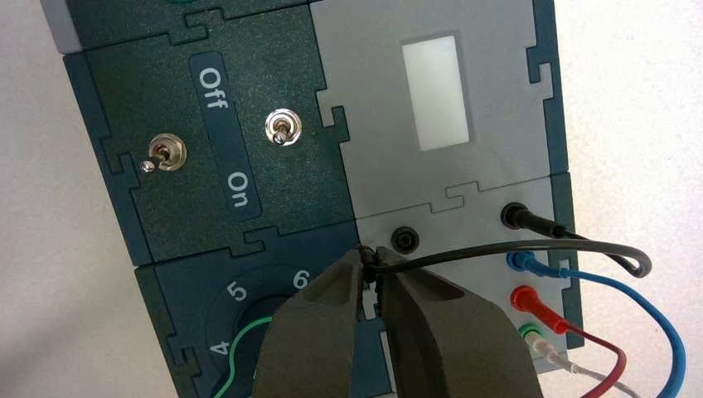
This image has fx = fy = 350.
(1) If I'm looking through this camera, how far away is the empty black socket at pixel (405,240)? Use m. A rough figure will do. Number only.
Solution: 0.17
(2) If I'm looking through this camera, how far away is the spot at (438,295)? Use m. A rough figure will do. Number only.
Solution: 0.09
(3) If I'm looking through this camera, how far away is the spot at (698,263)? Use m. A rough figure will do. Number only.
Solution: 0.19
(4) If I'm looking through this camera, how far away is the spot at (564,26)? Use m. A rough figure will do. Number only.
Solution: 0.17
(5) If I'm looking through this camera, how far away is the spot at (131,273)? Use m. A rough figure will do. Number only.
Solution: 0.17
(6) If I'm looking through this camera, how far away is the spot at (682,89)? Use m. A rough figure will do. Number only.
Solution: 0.17
